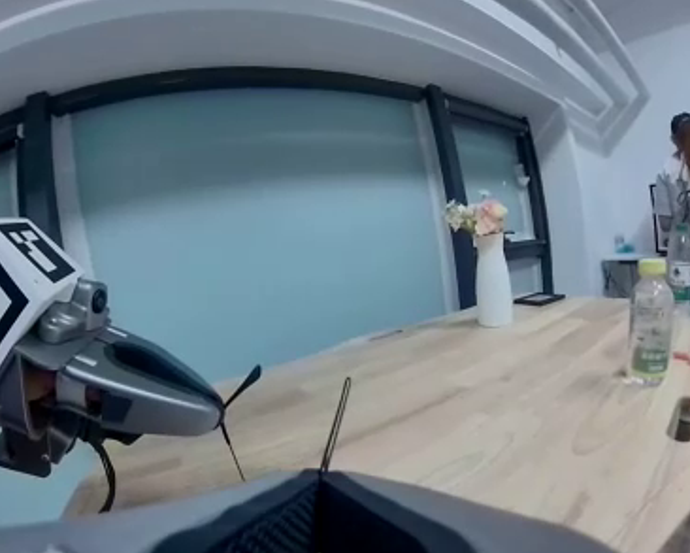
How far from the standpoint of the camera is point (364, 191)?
122.5 centimetres

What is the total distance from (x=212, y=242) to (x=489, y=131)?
1717 millimetres

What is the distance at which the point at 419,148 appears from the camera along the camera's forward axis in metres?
1.370

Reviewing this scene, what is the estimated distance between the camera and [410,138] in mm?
1342

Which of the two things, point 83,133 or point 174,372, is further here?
point 83,133

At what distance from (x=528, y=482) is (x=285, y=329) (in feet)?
3.142

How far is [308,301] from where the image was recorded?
3.629ft

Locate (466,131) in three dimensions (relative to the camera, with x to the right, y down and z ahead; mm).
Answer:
(689, -837, 1552)

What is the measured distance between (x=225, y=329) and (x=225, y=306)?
3.23 inches

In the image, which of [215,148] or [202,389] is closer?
[202,389]

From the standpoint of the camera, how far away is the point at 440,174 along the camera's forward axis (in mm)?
1430

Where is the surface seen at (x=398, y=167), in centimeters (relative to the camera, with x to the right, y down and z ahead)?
(24.7, -50.3, 131.1)

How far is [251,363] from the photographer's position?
992 mm

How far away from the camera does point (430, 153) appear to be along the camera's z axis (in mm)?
1410

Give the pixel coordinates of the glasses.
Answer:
(336,410)

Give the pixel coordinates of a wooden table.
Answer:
[558,406]

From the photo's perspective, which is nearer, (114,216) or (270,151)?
(114,216)

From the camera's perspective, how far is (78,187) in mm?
708

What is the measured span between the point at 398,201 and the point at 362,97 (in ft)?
1.606

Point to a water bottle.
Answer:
(647,325)
